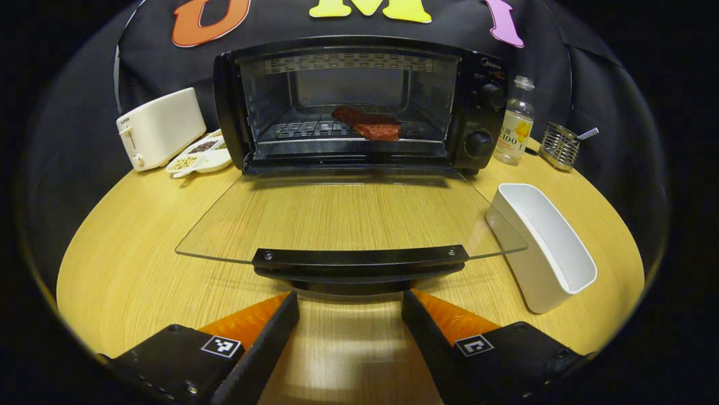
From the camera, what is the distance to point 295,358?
0.102 meters

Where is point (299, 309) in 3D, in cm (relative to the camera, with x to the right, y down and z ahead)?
(-4.2, 8.8, 13.6)

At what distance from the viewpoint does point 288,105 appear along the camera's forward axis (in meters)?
0.362

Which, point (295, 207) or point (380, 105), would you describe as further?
point (380, 105)

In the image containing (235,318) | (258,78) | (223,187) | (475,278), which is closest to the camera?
(235,318)

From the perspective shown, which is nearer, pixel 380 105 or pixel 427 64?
pixel 427 64

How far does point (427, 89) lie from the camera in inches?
10.90

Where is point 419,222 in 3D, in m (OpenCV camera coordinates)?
(0.060, 0.022, 0.210)

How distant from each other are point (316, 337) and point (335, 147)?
0.215m

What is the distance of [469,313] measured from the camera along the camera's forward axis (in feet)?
0.323

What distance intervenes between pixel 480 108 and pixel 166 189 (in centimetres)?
46.4

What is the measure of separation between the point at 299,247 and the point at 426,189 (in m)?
0.166

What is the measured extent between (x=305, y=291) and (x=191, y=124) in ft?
1.658

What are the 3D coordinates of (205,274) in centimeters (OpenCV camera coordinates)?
(-13.6, 7.2, 14.8)

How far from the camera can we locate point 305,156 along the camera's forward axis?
244 millimetres

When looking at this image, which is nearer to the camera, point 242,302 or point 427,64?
point 242,302

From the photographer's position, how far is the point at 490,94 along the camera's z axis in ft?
0.576

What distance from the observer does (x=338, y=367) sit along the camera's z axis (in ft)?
0.328

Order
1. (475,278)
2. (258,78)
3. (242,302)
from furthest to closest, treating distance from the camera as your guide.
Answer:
1. (258,78)
2. (475,278)
3. (242,302)

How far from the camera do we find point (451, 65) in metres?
0.182

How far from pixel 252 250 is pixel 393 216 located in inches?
5.57

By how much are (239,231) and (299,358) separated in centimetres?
14.6

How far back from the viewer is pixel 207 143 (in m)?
0.353
